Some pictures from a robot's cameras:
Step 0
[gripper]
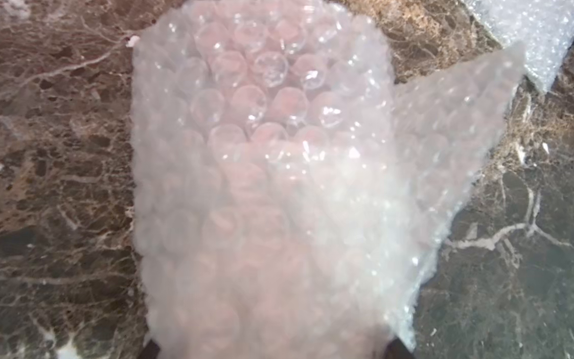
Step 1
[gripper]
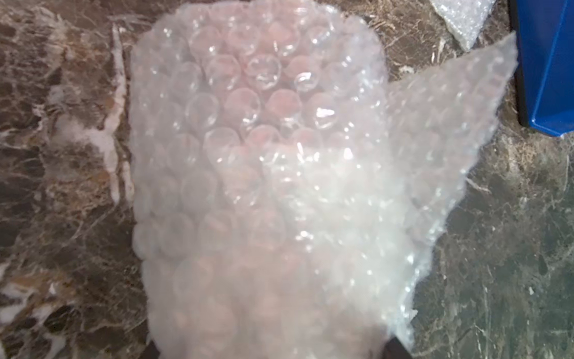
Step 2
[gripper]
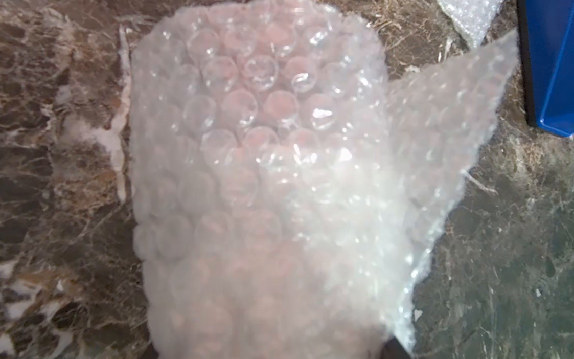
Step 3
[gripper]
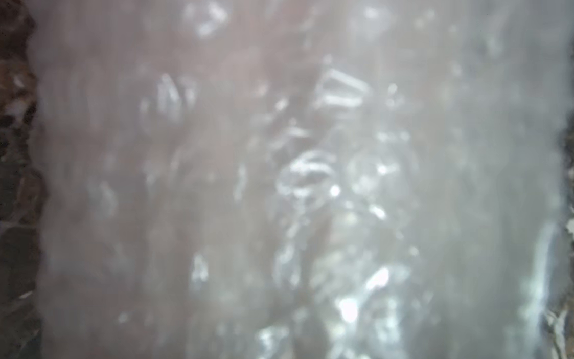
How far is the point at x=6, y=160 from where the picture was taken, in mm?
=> 101
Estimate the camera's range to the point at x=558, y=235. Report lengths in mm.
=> 174
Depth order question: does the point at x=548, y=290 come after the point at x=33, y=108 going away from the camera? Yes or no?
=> Yes
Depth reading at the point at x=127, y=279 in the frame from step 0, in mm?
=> 141
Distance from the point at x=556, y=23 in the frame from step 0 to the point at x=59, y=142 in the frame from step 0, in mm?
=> 341
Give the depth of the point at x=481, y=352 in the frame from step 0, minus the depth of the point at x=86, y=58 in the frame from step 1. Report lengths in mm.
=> 88
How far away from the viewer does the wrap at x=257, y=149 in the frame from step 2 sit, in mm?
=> 73
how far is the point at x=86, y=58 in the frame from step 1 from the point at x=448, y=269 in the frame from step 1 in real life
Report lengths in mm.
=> 247
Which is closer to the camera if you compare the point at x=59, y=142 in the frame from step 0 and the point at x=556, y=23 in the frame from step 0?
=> point at x=59, y=142 in the frame from step 0
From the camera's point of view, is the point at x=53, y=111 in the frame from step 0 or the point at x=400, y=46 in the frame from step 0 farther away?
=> point at x=400, y=46 in the frame from step 0
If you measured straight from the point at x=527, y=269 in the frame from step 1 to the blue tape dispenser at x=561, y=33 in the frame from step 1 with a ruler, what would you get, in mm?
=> 192
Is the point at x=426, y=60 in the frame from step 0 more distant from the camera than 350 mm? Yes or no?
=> No
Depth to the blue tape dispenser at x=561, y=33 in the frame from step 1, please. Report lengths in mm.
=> 299
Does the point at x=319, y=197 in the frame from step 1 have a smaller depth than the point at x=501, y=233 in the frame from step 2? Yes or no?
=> Yes
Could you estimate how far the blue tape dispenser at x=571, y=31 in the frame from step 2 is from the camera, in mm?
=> 293
